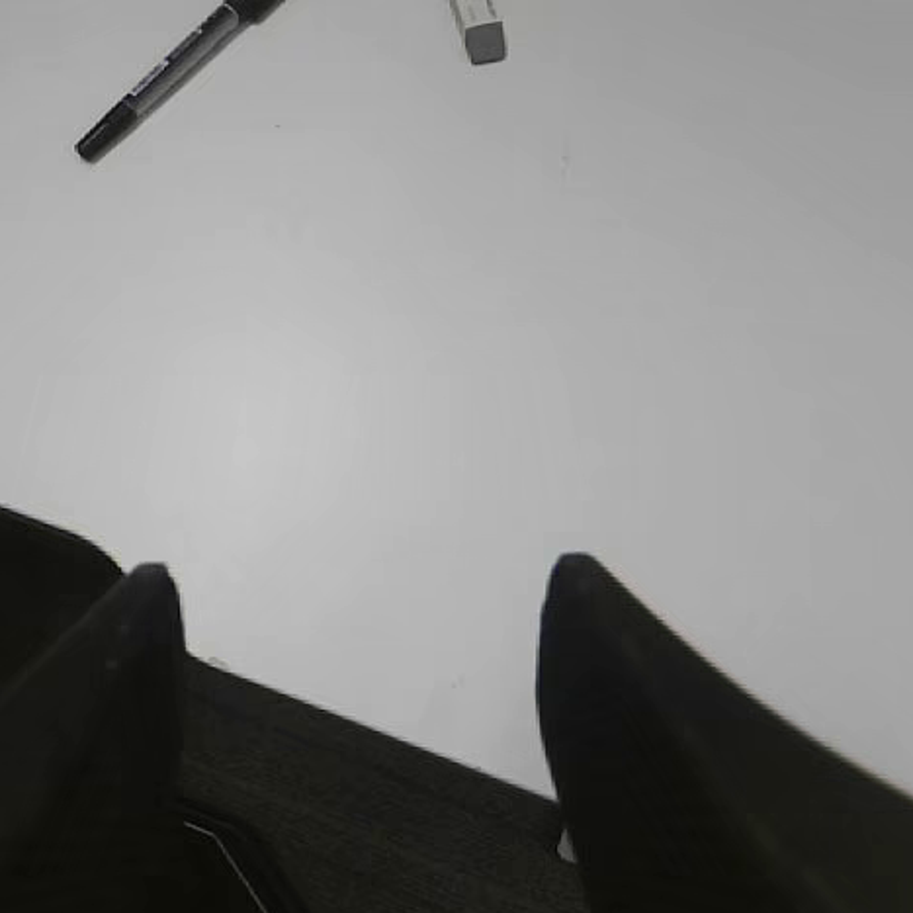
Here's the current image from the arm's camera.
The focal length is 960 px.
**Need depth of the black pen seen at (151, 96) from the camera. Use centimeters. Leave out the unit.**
39.3

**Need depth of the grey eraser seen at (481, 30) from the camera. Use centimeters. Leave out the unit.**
39.9

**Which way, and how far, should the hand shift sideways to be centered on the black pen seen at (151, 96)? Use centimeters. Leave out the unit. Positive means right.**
-8.1

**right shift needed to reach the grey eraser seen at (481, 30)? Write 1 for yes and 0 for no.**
1

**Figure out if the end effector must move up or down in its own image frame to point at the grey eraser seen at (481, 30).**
up

